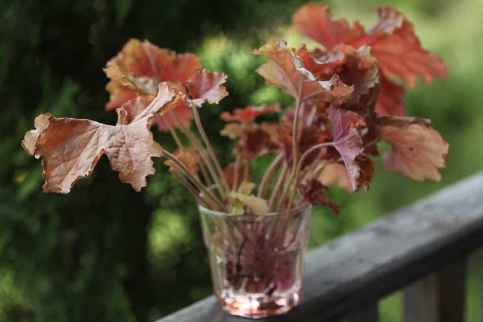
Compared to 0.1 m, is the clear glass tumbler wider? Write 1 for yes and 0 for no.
0
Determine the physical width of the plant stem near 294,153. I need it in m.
0.004 m
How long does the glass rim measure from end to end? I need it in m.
0.086 m
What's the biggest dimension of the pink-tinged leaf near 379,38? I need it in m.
0.132 m
